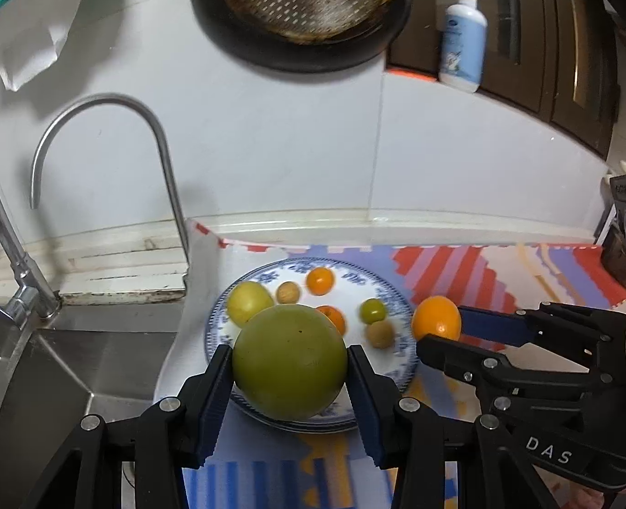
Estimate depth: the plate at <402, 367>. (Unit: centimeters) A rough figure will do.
24 centimeters.
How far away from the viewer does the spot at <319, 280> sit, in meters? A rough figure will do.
0.31 meters from the camera.
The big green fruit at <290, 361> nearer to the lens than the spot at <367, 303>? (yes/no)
yes
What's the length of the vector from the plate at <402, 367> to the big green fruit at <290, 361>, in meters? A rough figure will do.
That's roughly 0.19 meters.
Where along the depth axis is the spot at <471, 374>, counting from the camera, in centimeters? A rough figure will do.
Depth: 11 centimeters.
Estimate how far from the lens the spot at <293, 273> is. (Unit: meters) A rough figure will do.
Depth: 0.34 meters.
